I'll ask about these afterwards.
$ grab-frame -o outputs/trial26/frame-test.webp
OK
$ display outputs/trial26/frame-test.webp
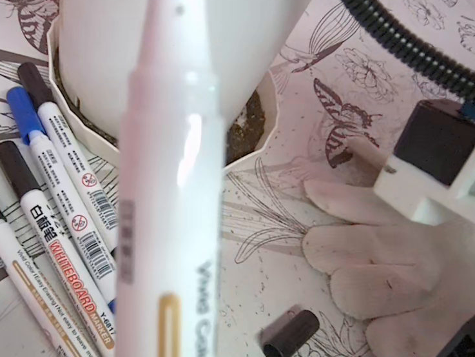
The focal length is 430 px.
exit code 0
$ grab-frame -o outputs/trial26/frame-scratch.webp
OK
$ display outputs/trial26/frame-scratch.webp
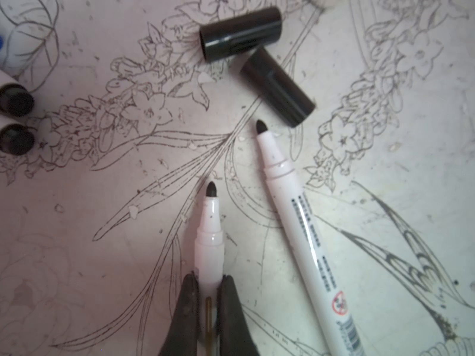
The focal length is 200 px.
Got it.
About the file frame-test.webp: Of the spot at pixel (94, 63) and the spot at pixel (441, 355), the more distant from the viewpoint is the spot at pixel (94, 63).
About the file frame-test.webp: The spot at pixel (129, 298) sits 47 mm from the camera.
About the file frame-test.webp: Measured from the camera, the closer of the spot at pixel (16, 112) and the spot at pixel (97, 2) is the spot at pixel (97, 2).
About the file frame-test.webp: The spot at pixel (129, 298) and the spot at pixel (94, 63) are 211 mm apart.
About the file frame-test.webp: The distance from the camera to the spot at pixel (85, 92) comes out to 252 mm.
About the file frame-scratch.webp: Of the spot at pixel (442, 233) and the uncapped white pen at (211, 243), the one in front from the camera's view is the uncapped white pen at (211, 243).
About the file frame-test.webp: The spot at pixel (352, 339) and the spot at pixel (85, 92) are 208 mm apart.
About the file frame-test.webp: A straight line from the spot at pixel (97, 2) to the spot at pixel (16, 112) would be 83 mm long.
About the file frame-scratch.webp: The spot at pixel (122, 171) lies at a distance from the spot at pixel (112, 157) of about 8 mm.
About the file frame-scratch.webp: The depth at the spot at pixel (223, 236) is 98 mm.
